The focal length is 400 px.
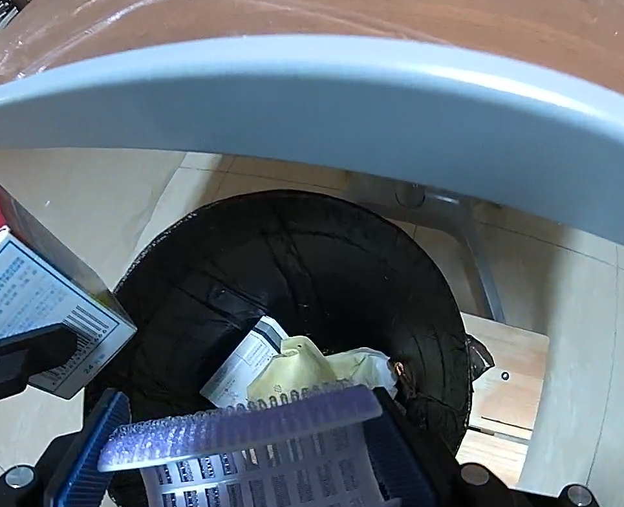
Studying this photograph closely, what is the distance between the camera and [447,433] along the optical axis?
18.1cm

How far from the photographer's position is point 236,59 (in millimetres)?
85

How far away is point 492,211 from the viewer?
37.47 inches

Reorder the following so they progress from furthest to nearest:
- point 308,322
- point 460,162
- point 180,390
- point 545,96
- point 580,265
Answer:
1. point 580,265
2. point 308,322
3. point 180,390
4. point 460,162
5. point 545,96

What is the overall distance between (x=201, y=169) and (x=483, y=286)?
857 millimetres

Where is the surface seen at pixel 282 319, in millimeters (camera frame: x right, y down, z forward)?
(-26, 60, 361)

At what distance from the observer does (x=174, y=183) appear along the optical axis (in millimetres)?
1155

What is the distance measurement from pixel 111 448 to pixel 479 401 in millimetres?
411

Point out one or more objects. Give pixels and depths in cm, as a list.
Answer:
- white printed carton (244, 365): 32.9 cm
- crumpled yellowish wrapper (311, 372): 30.6 cm
- plastic tray (254, 478): 8.3 cm
- trash bin (267, 264): 30.7 cm

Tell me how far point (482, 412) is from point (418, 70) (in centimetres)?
41.5

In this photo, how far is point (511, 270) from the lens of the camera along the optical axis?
0.875m

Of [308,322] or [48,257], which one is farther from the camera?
[308,322]

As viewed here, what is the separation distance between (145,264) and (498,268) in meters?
0.846

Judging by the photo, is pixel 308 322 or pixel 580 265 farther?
pixel 580 265

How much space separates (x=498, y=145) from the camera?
7.8cm

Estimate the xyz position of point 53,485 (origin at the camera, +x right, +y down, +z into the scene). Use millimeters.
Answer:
(-51, 47, 58)

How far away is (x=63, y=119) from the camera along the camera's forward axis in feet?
0.405

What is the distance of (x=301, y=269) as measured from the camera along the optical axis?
31.1 cm
